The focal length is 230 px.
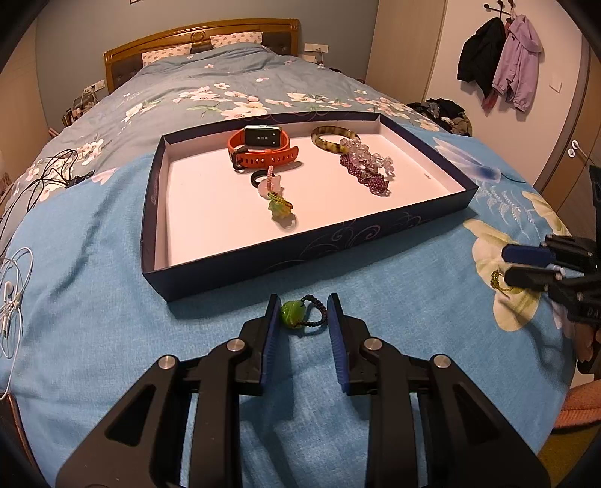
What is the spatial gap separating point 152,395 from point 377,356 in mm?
79

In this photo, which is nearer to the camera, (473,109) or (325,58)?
(473,109)

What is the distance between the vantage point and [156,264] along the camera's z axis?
117mm

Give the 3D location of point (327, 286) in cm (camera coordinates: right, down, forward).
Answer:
(1.5, 2.7, 14.0)

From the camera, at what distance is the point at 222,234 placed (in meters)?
0.16

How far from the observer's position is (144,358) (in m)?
0.10

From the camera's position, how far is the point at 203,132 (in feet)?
0.72

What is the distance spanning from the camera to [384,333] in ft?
0.40

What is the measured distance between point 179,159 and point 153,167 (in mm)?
68

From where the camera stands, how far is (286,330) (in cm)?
11.9

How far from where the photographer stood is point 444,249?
169 mm

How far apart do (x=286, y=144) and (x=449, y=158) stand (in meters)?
0.26

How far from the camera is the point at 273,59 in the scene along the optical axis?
129.0 centimetres

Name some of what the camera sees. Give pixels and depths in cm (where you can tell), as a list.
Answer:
- orange watch (263, 148)
- bangle (332, 137)
- green bead (301, 314): 11.7 cm
- dark blue box tray (301, 255): 14.0 cm

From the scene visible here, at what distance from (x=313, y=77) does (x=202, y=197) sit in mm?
1135

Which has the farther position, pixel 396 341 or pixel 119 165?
pixel 119 165

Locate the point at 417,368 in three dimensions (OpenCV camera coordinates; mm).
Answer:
(42, 46, 68)

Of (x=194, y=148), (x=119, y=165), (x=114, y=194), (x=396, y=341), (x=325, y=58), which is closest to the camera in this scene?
(x=396, y=341)
